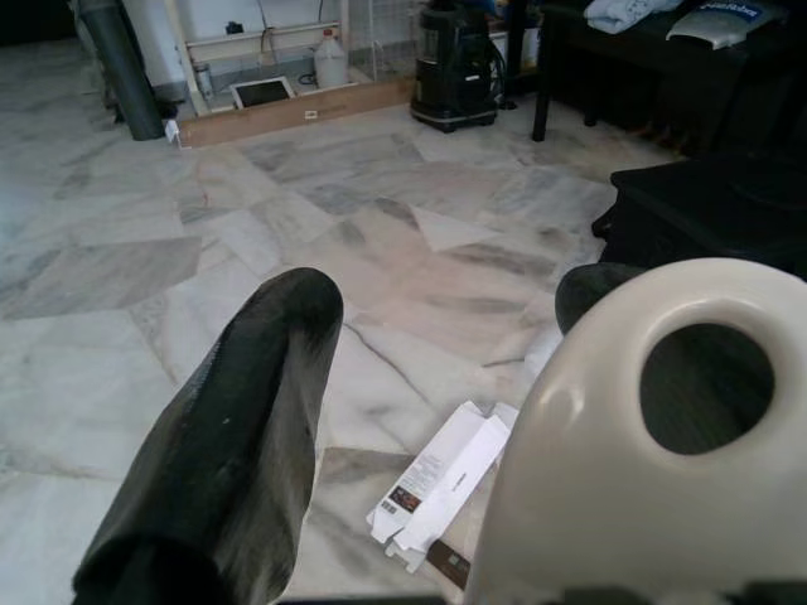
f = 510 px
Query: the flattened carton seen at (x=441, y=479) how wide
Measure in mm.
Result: The real width of the flattened carton seen at (x=441, y=479) is roughly 104 millimetres.
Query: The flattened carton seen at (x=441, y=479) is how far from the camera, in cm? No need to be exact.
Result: The range from the camera to the flattened carton seen at (x=441, y=479) is 84 centimetres.
